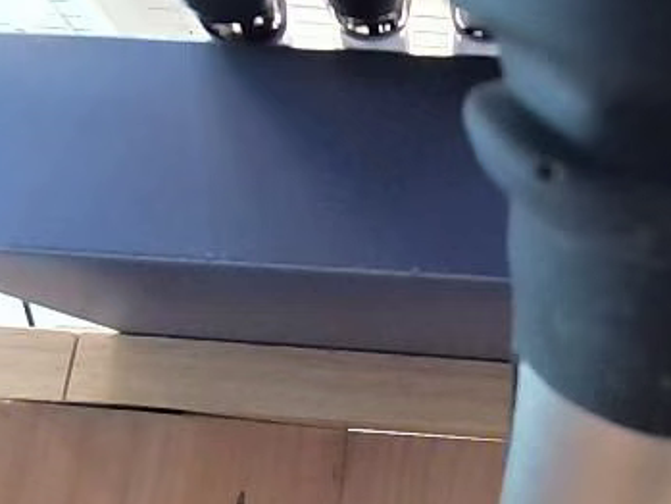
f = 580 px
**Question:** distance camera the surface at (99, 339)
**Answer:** roughly 148 millimeters

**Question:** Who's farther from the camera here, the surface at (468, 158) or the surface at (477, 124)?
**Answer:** the surface at (468, 158)

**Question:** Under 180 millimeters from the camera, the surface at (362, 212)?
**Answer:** yes

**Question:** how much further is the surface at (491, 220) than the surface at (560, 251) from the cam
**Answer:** roughly 22 millimeters

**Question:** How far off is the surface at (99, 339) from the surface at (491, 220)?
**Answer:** roughly 106 millimeters

